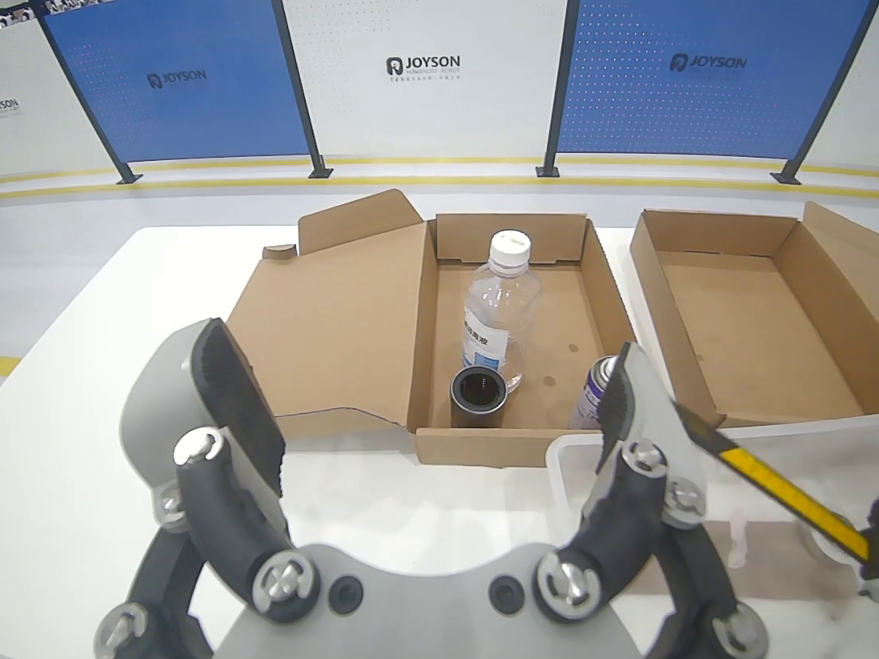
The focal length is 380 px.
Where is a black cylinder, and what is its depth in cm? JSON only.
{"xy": [478, 394], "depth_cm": 35.1}
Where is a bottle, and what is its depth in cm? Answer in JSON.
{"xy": [503, 294], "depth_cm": 31.1}
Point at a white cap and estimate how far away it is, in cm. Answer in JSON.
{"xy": [510, 247], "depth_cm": 28.8}
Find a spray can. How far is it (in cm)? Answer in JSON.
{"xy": [584, 417], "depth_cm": 34.1}
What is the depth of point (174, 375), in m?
0.089
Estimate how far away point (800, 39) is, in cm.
169.1
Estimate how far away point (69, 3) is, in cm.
190.2
